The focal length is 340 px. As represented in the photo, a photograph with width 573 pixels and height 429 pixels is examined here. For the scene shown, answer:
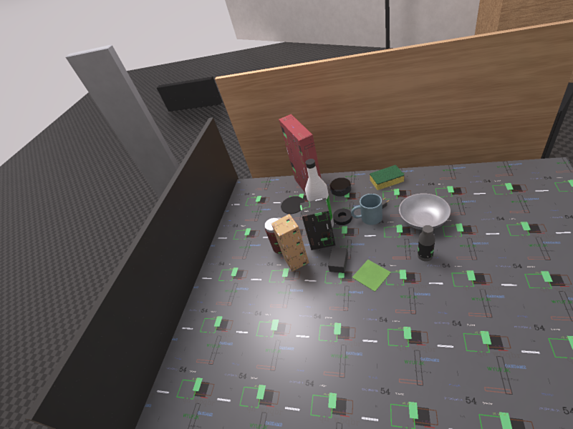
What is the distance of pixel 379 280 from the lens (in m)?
1.060

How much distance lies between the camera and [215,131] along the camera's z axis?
4.659 feet

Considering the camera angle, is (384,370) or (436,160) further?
(436,160)

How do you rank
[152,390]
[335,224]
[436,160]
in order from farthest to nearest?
[436,160], [335,224], [152,390]

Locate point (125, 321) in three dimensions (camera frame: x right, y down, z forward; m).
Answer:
(-0.427, 0.285, 0.894)

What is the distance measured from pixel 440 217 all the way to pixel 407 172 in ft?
0.928

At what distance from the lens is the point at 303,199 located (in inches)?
55.40

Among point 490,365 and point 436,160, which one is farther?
point 436,160

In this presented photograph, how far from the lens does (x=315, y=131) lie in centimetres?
157.3

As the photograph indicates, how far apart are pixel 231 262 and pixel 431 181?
2.733 feet

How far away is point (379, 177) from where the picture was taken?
4.419ft

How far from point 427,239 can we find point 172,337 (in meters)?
0.857

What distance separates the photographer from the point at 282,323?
1035 millimetres

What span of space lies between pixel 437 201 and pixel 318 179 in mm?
444

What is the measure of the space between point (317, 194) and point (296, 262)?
0.790 ft

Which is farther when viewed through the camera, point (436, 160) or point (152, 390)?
point (436, 160)

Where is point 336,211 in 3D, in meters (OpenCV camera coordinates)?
(0.191, -0.012, 1.294)

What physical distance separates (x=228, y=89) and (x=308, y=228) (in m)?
0.780

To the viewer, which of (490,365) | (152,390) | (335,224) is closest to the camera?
(490,365)

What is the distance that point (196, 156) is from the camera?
126.5 centimetres

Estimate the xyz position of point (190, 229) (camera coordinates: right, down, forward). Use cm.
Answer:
(-34.5, 5.5, 120.6)

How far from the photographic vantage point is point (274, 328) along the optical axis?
1.029 meters

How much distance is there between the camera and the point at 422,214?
120.6cm
